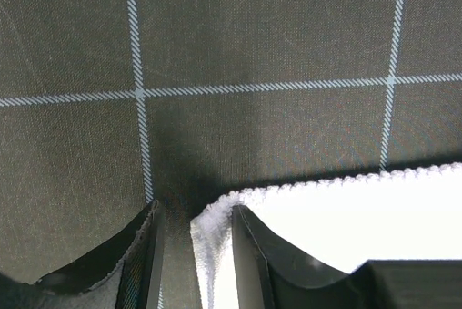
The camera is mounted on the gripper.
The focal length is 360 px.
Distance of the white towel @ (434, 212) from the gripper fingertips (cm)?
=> 11.1cm.
